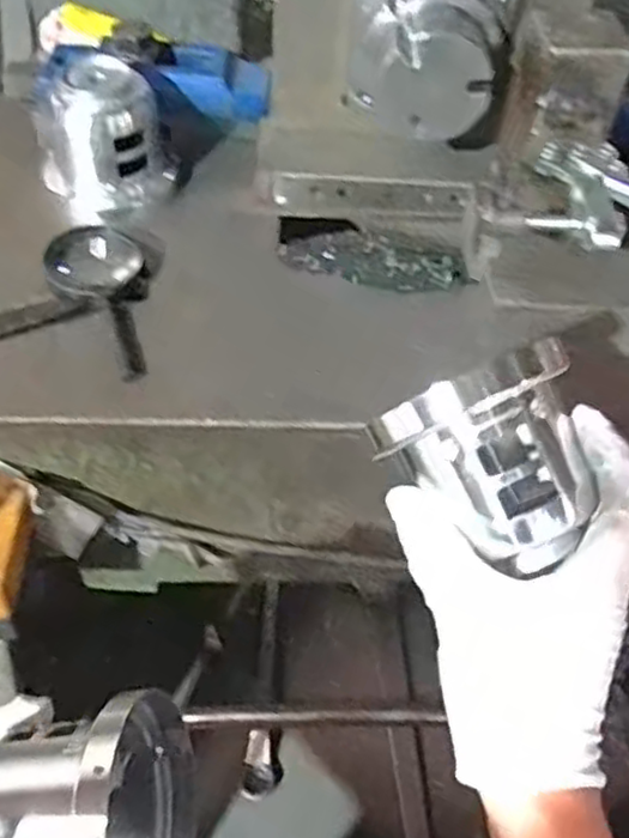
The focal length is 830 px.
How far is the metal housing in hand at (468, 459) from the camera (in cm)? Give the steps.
Endpoints: (459, 375), (541, 575)
Real size ≈ 9.1 cm
Size in pixels = sqrt((541 - 459)^2 + (575 - 375)^2) = 216 px
Distance = focal length * real size / size in pixels = 830 * 9.1 / 216 = 35.0 cm
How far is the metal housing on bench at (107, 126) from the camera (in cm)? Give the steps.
Endpoints: (77, 55), (130, 215)
Real size ≈ 11.3 cm
Size in pixels = sqrt((130 - 77)^2 + (215 - 55)^2) = 169 px
Distance = focal length * real size / size in pixels = 830 * 11.3 / 169 = 55.5 cm
